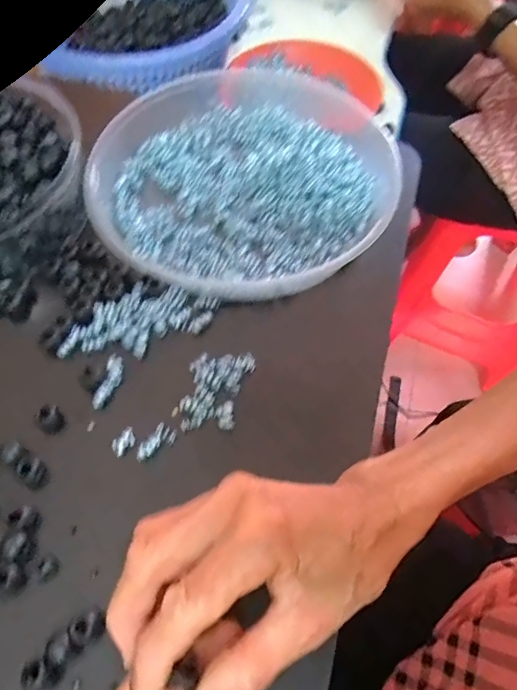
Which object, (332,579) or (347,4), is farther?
(347,4)

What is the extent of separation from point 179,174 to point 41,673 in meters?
0.35

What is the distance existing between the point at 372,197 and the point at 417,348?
0.83 m

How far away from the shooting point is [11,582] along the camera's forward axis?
0.840ft

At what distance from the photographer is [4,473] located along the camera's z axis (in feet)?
0.96

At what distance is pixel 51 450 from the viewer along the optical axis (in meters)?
0.31

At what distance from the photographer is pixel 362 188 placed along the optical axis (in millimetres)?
388

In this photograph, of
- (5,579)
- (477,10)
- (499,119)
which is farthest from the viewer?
(499,119)

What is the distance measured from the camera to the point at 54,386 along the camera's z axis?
1.074 ft

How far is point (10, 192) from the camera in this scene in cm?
35.0

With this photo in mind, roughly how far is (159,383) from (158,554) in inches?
5.94

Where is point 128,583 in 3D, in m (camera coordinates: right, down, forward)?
(-0.055, 0.100, 0.204)

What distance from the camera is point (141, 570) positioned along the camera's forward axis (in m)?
0.20

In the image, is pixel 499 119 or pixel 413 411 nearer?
pixel 499 119

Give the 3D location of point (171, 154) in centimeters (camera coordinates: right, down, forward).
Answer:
(-7.5, -16.3, 41.8)

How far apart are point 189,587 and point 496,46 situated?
69.5 cm

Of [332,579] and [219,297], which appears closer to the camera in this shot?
[332,579]

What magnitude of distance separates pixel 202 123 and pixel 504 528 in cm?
66.8

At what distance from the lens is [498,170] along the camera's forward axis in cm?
68.1

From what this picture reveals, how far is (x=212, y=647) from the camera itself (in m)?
0.21

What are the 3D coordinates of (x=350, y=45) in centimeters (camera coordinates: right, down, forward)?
(13.7, -44.7, 72.4)

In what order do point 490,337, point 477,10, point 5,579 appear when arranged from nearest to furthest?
point 5,579
point 477,10
point 490,337

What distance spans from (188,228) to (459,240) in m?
0.76
